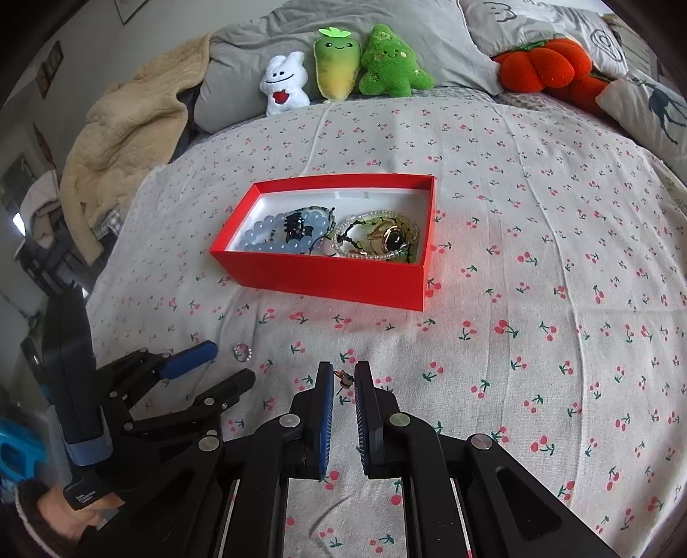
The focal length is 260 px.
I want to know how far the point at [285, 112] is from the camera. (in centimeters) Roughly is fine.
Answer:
That's 42 centimeters.
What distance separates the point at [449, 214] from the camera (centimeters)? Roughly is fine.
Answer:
Roughly 23 centimeters.
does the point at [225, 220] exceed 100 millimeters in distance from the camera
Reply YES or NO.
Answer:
YES.
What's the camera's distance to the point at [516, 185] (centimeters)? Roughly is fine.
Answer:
I'd estimate 24 centimeters.
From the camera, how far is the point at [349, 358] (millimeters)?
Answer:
The depth is 180 millimeters.
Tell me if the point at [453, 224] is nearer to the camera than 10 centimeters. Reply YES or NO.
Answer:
NO.
